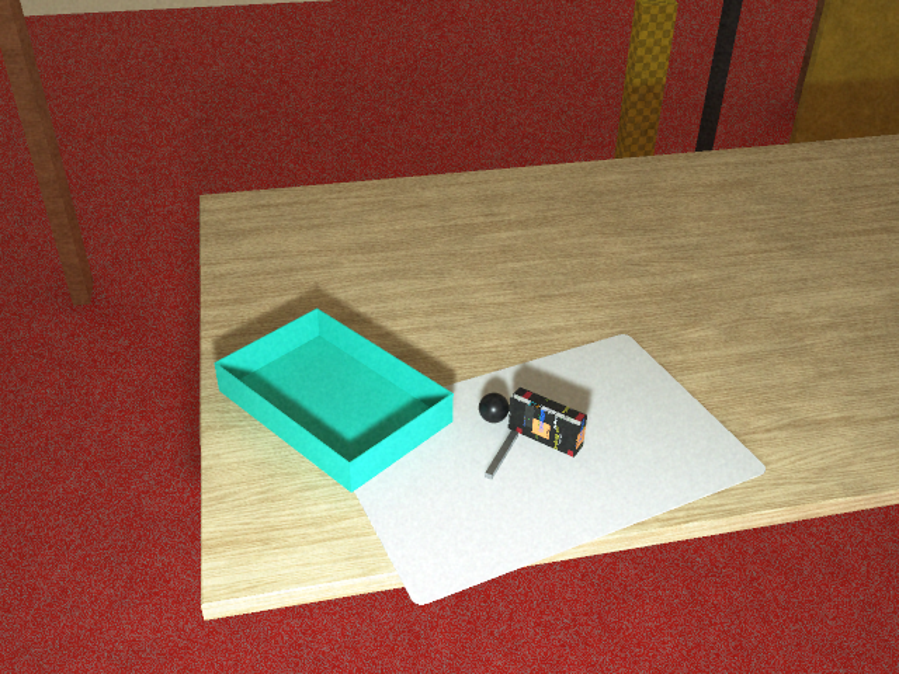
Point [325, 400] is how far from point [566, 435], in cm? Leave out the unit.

32.6

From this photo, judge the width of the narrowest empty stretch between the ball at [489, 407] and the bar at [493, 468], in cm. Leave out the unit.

1.8

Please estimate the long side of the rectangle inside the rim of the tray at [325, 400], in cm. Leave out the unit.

26.5

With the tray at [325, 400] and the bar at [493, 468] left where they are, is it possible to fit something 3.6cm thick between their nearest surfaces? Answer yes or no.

Yes.

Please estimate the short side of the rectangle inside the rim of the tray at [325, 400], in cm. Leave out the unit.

17.3

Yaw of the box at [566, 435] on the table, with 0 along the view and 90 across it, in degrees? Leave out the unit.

57

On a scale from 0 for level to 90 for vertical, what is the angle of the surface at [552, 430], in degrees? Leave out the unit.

90

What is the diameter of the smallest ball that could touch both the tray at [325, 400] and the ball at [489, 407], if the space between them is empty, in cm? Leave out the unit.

3.3

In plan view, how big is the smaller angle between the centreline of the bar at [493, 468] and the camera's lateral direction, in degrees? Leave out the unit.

65

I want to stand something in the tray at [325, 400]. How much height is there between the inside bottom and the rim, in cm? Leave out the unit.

4.7

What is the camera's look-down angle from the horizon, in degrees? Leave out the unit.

37

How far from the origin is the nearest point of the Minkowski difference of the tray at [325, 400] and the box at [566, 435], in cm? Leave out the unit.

7.2

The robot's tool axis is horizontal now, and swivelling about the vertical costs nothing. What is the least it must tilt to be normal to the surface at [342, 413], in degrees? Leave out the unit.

90

